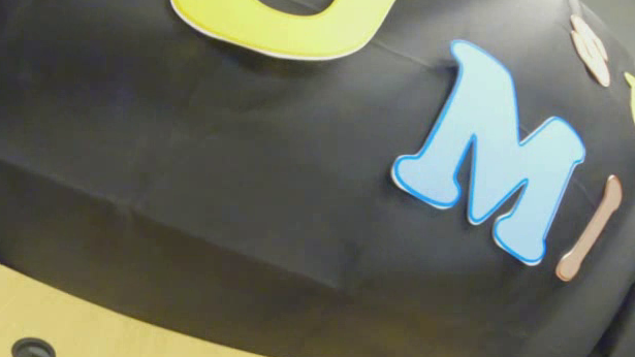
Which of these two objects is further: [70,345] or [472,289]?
[472,289]

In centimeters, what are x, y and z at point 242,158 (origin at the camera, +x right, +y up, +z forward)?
(-10.4, 3.4, 45.7)

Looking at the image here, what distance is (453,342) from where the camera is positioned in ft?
1.914

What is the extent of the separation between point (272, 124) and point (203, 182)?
0.440ft

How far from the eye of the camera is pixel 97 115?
386mm

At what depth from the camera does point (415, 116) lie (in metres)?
0.478

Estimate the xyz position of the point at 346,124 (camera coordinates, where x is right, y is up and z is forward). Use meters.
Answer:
(0.043, 0.090, 0.475)

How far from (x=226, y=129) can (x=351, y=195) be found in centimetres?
21.1

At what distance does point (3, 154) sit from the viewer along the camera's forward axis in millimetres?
349

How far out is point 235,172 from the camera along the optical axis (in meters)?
0.460

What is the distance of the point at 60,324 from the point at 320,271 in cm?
44.0

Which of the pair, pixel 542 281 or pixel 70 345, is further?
pixel 542 281

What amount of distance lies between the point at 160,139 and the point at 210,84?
0.111m

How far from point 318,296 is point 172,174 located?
1.080 ft

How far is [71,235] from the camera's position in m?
0.411

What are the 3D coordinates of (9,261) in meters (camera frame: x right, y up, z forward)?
(-0.543, -0.127, 0.380)

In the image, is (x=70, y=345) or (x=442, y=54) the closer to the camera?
(x=70, y=345)

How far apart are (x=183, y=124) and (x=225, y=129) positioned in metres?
0.059

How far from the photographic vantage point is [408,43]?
0.453 metres

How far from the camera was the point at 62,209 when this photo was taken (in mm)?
400

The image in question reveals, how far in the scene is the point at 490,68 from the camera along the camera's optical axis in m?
0.452
